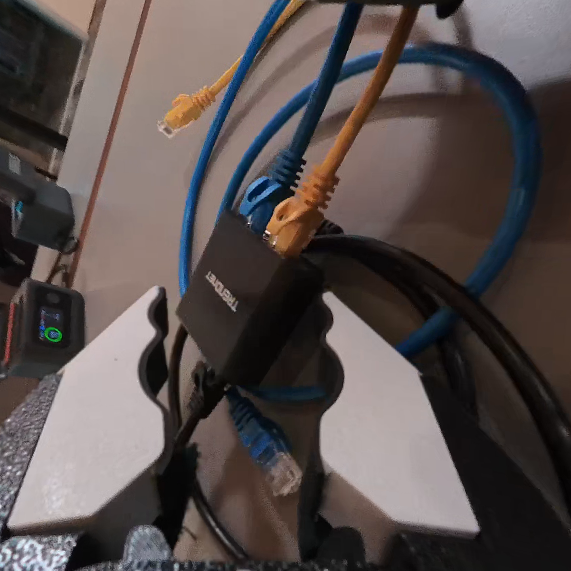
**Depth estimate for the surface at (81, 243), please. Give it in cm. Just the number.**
37.5

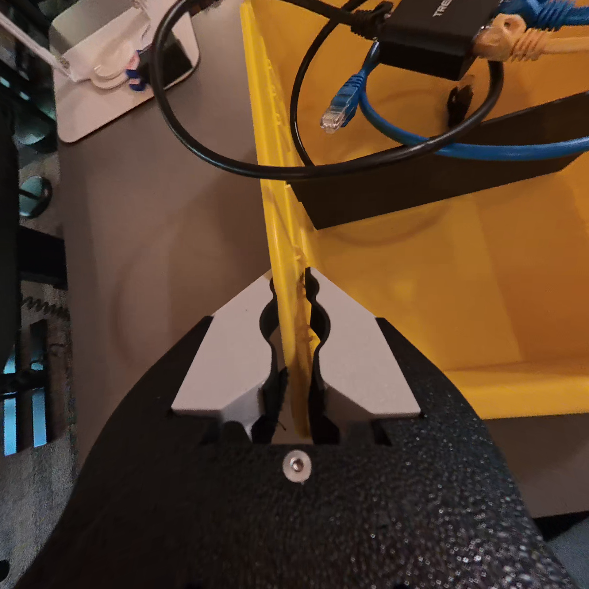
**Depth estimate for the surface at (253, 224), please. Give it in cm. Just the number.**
24.3

